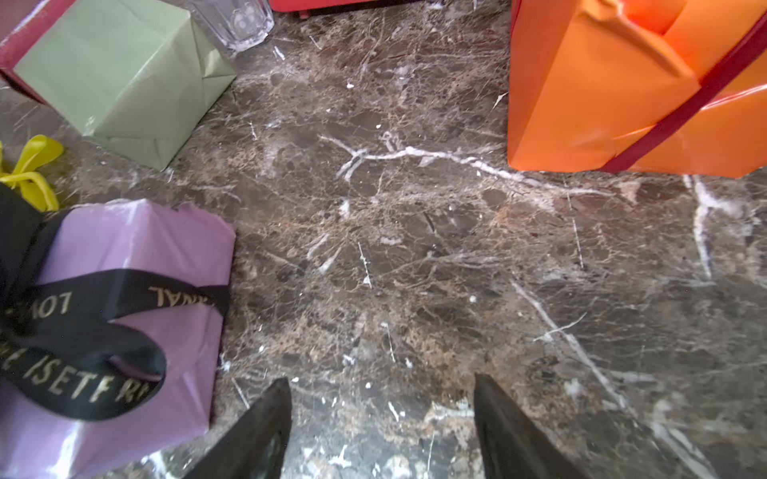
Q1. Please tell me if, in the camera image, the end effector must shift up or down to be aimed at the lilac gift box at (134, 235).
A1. up

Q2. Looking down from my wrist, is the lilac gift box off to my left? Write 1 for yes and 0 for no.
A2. 1

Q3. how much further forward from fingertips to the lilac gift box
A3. 7.0cm

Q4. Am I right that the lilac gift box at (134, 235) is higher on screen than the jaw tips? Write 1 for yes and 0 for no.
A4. 1

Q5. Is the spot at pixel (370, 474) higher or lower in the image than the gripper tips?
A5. lower

